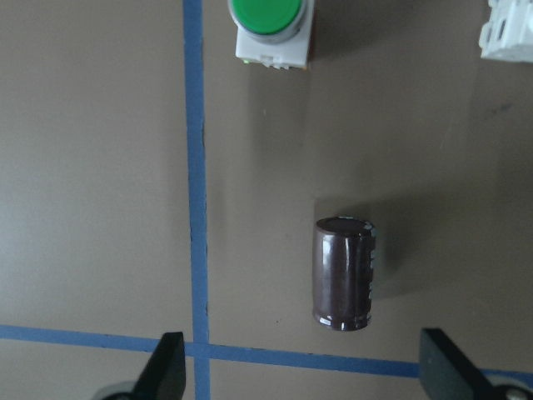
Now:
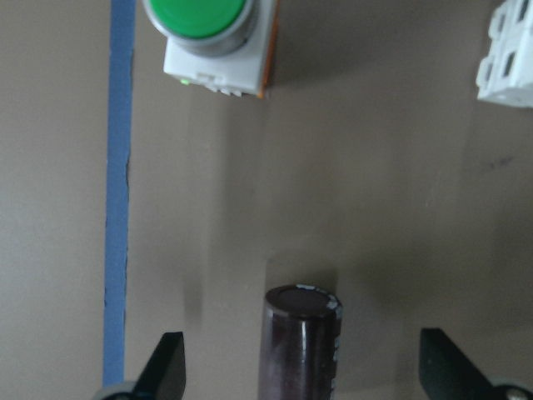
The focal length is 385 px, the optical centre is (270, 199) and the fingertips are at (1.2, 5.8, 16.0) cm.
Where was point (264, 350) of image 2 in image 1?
[316, 262]
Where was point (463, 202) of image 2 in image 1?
[471, 143]
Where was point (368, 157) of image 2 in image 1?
[392, 111]
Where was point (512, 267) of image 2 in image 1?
[512, 193]
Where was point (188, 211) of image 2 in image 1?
[251, 164]
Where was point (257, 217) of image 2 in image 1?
[306, 165]
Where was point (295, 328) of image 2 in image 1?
[340, 243]
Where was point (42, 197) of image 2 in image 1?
[139, 159]
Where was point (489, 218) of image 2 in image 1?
[492, 155]
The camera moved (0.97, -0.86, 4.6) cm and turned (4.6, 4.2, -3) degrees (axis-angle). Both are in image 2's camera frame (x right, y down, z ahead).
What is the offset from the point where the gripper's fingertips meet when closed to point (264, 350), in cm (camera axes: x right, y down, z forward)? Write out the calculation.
Match in image 1: (316, 262)
Lens distortion: small
Without the rotation = (316, 262) rotated by (-4.6, -4.2, 3) degrees = (284, 295)
Shift in y = 295 - 350 = -55 px
Pixels from centre = 295 - 199 = 96 px
Depth = (focal length * move down - pixels from centre * move ahead) / shift = (385 * (-0.86) - 96 * 4.6) / (-55) = (-331.1 - 441.6) / (-55) = -772.7 / (-55) = 14.0 cm
Right of the camera = (x - centre x) * depth / focal length = (264 - 270) * 14.0 / 385 = -0.2 cm
Down from the camera = (y - centre y) * depth / focal length = (350 - 199) * 14.0 / 385 = 5.5 cm
Offset = (right, down, depth) - fingertips = (-0.2, 5.5, 14.0) - (1.2, 5.8, 16.0) = (-1.4, -0.3, -2.0) cm
Between the fingers? yes
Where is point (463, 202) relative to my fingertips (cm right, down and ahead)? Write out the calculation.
Match in image 1: (471, 143)
Lens distortion: small
Without the rotation = (471, 143) rotated by (-4.6, -4.2, 3) degrees = (437, 185)
Shift in x = 437 - 463 = -26 px
Pixels from centre = 437 - 270 = 167 px
Depth = (focal length * move right - pixels from centre * move ahead) / shift = (385 * 0.97 - 167 * 4.6) / (-26) = (373.45 - 768.2) / (-26) = -394.75 / (-26) = 15.2 cm
Right of the camera = (x - centre x) * depth / focal length = (463 - 270) * 15.2 / 385 = 7.6 cm
Down from the camera = (y - centre y) * depth / focal length = (202 - 199) * 15.2 / 385 = 0.1 cm
Offset = (right, down, depth) - fingertips = (7.6, 0.1, 15.2) - (1.2, 5.8, 16.0) = (6.4, -5.7, -0.8) cm
Between the fingers? no
